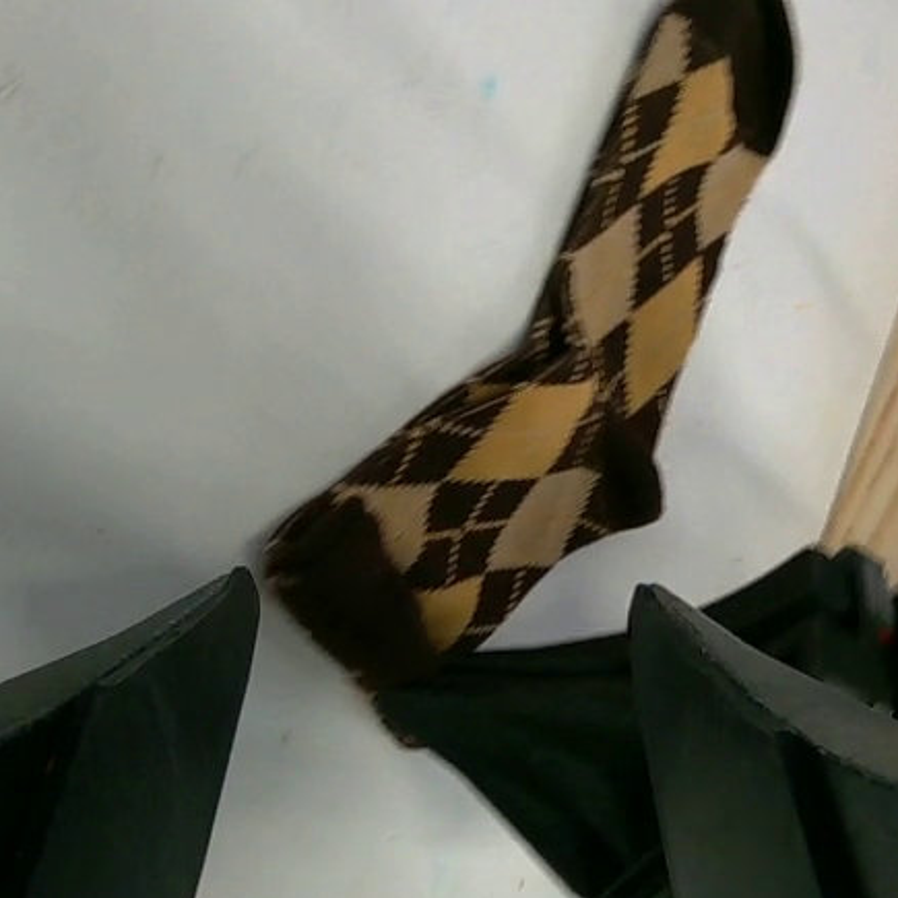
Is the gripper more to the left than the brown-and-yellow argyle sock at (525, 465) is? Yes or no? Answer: Yes.
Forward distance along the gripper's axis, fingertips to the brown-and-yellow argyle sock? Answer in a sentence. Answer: Ignoring sideways offset, the brown-and-yellow argyle sock is ahead of the fingertips along the approach axis by 85 millimeters.
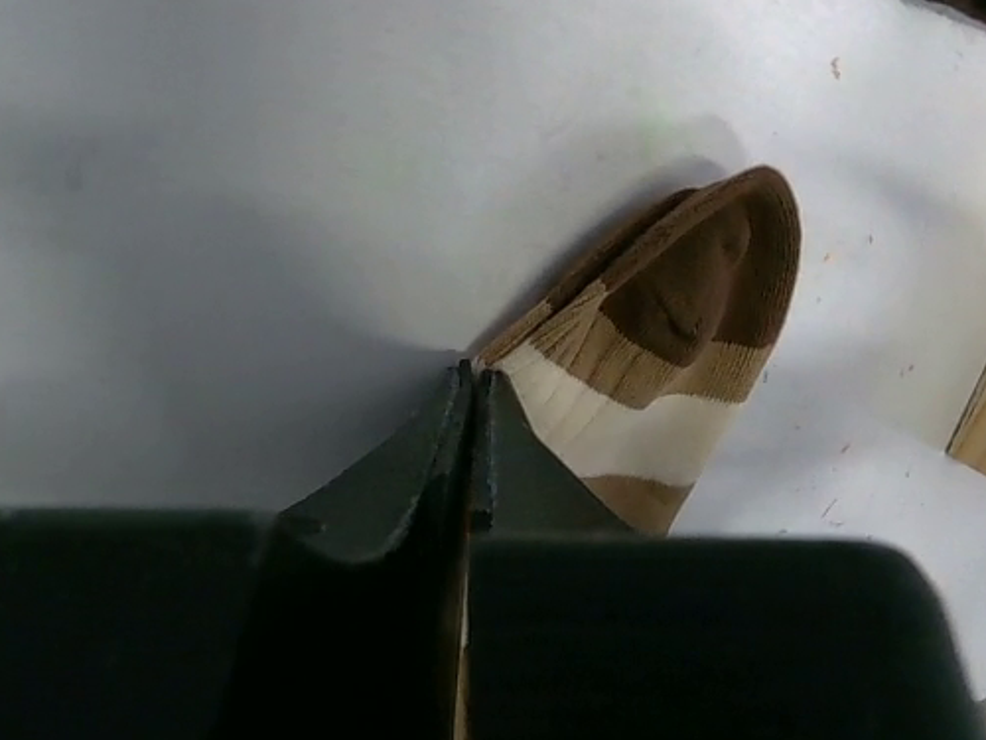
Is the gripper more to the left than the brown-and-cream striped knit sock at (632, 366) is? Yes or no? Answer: Yes.
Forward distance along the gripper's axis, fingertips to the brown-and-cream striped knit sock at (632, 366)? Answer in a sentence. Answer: Ignoring sideways offset, the brown-and-cream striped knit sock at (632, 366) is ahead of the fingertips along the approach axis by 22 millimeters.
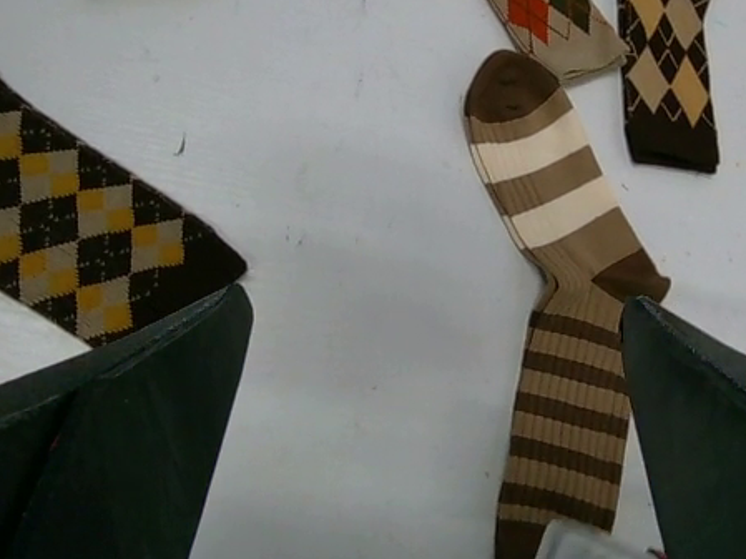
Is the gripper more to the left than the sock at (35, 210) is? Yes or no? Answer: No.
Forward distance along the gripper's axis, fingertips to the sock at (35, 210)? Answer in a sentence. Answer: Ignoring sideways offset, the sock at (35, 210) is ahead of the fingertips along the approach axis by 115 millimeters.
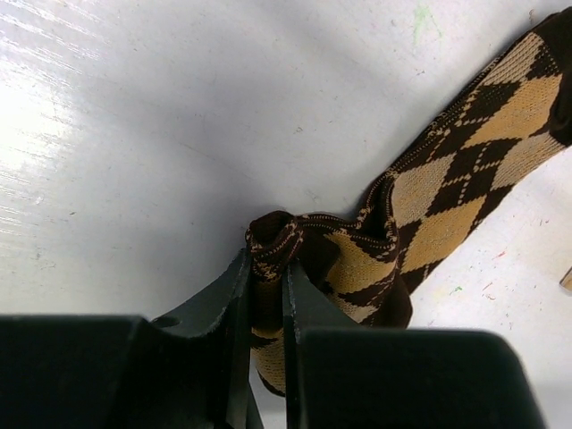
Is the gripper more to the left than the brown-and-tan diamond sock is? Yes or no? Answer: Yes.
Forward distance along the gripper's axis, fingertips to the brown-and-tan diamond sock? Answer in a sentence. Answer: Ignoring sideways offset, the brown-and-tan diamond sock is ahead of the fingertips along the approach axis by 65 millimeters.
